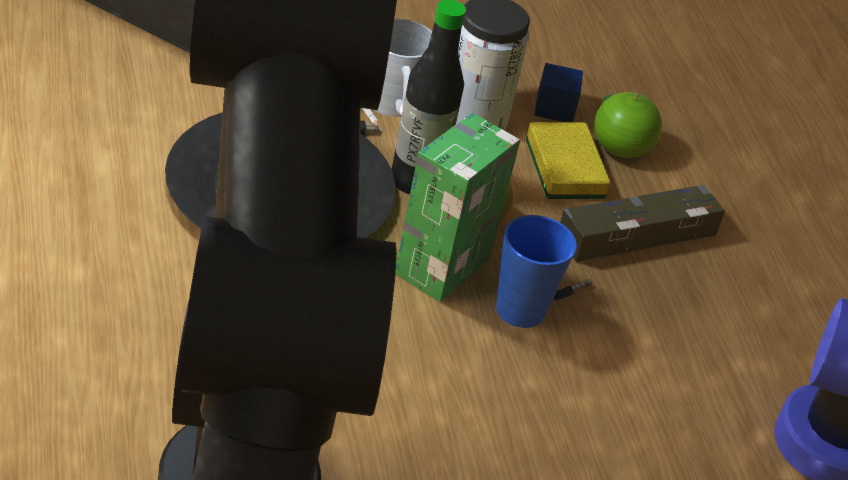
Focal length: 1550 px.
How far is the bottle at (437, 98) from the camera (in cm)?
163.5
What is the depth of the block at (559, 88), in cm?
190.1
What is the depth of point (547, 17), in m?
2.03
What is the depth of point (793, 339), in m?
1.65
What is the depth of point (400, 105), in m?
1.80
